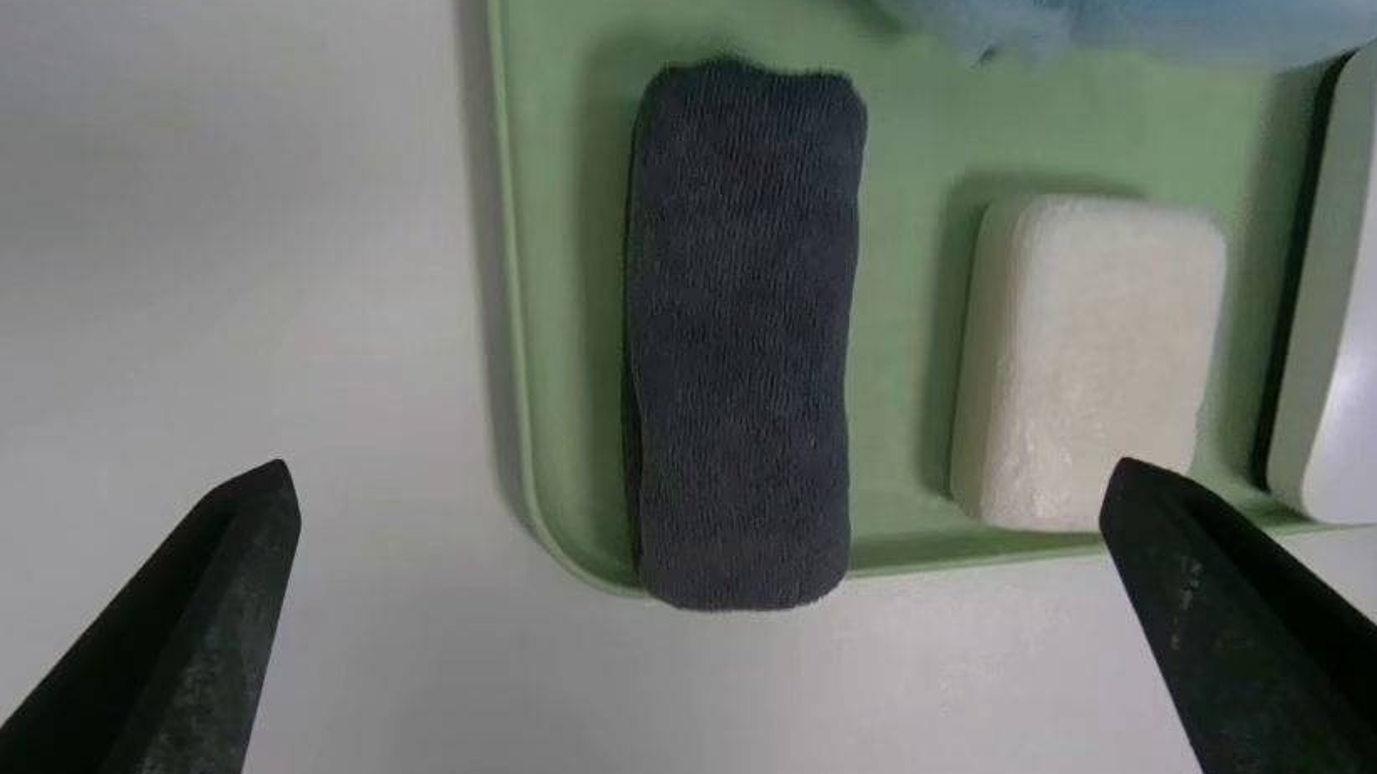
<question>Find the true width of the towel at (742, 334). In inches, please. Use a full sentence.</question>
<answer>To fit around the towel at (742, 334), the fingers should spread 2.1 in.</answer>
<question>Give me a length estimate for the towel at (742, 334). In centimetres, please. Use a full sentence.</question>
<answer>Measured end to end, the towel at (742, 334) is approximately 12.5 cm.</answer>
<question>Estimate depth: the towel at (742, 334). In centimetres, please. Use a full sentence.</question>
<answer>Seen from the camera, the towel at (742, 334) lies at a depth of 24.3 cm.</answer>
